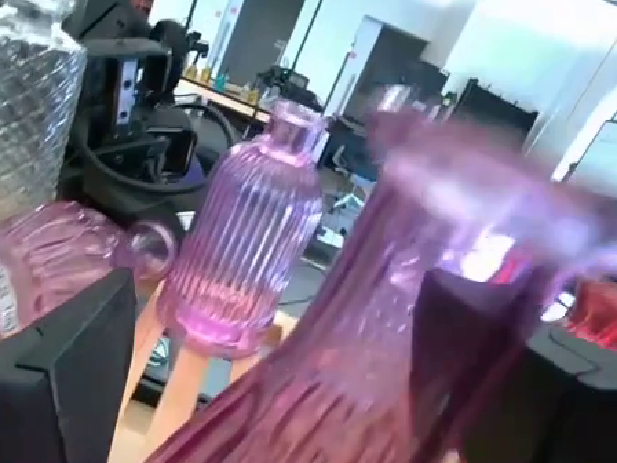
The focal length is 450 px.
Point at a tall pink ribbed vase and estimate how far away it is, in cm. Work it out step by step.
Pixel: (259, 215)
Opposite edges: (197, 349), (305, 107)
Span in the image = √((305 − 197)² + (349 − 107)²) = 265 px
Actual span ≈ 13.2 cm
Distance = focal length × actual span / span in the image = 450 × 13.2 / 265 = 22.4 cm
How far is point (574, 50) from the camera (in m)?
3.87
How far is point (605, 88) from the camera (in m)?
3.81
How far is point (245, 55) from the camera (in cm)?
429.7
